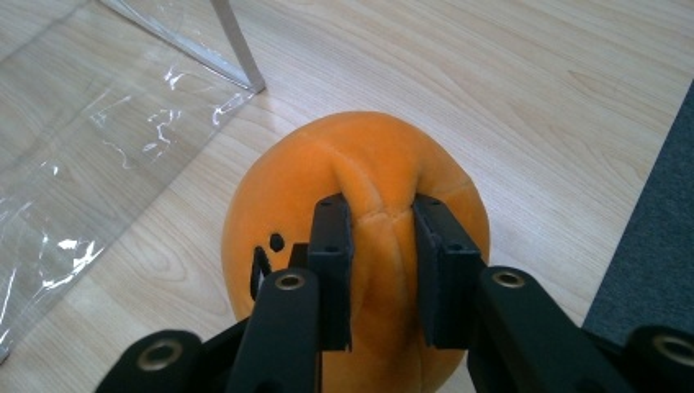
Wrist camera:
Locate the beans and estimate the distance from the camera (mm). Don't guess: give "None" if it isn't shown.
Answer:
None
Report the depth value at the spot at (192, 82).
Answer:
283 mm
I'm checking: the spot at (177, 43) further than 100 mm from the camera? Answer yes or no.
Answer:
yes
